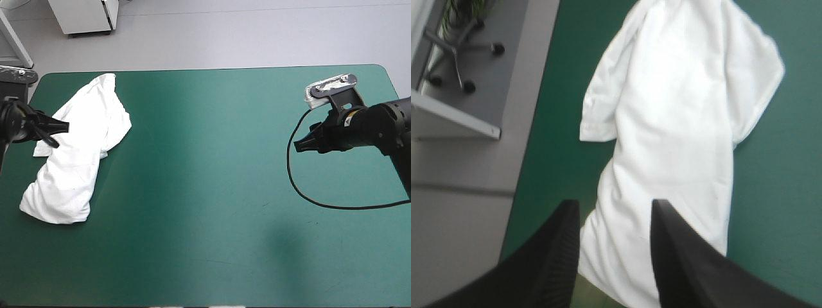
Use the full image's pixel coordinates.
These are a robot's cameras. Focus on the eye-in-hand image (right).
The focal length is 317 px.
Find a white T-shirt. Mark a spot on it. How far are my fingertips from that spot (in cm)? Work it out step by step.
Where the fingertips would meet: at (617, 221), depth ~ 12.0 cm
White T-shirt: at (681, 128), depth ~ 37.8 cm
Ahead = object depth - fingertip depth = 37.8 - 12.0 = 25.8 cm
Right of the fingertips ~ 7.8 cm
Down from the fingertips ~ -4.3 cm
Distance = sqrt(ahead**2 + right**2 + down**2) = sqrt(25.8**2 + 7.8**2 + (-4.3)**2) = 27.3 cm
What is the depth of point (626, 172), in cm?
37.6
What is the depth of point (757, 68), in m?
0.401
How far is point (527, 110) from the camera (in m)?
1.380
